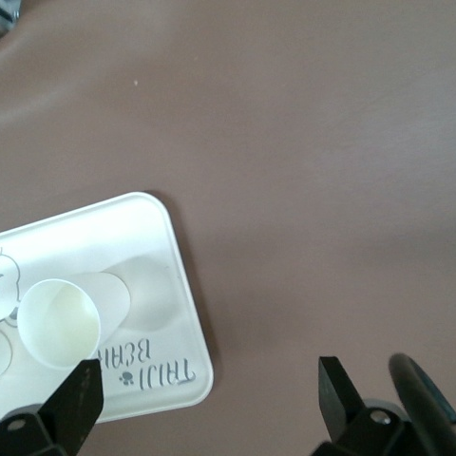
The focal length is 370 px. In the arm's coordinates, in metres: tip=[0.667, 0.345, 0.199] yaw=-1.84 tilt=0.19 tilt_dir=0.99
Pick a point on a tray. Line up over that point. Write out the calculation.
Tray: at (169, 286)
Spot straight below the gripper: (257, 278)
Error right in the image ≈ -0.089 m
Error up in the image ≈ -0.009 m
Image right, in the arm's axes = (cos(yaw), sin(yaw)) = (cos(-1.84), sin(-1.84)) = (-0.266, -0.964)
Image up, in the arm's axes = (-sin(yaw), cos(yaw)) = (0.964, -0.266)
Move = error right × image right + error up × image up = -0.089 × (-0.266, -0.964) + (-0.009) × (0.964, -0.266) = (0.015, 0.088) m
New position = tip + move = (0.667, 0.345) + (0.015, 0.088) = (0.682, 0.433) m
Distance to move = √(0.015² + 0.088²) = 0.089 m
Lined up already (within 0.02 m)? 0.089 ≥ 0.02, so no
